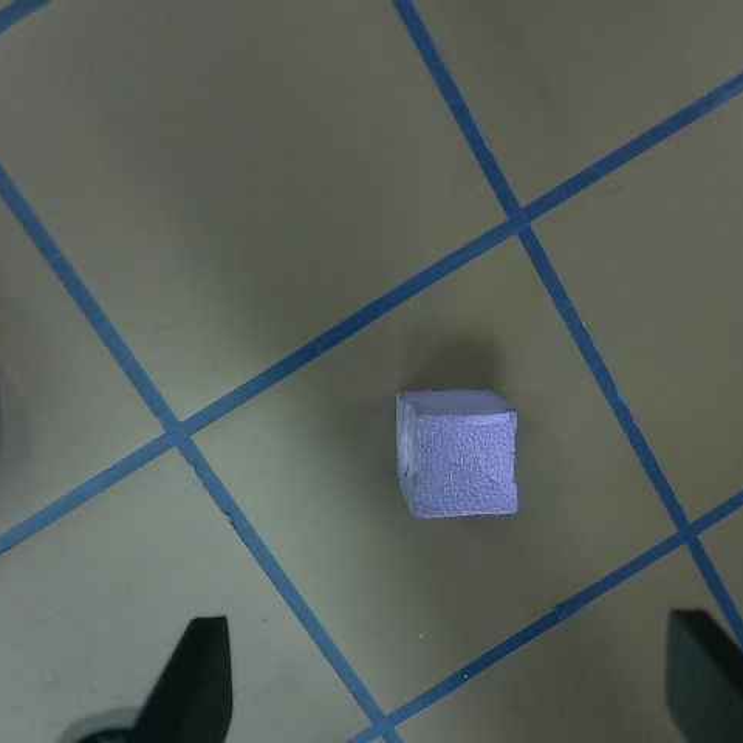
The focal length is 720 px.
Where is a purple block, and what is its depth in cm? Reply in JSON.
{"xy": [455, 434], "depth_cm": 37.8}
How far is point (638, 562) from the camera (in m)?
0.477
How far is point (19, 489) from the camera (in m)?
0.421
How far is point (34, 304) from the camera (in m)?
0.405
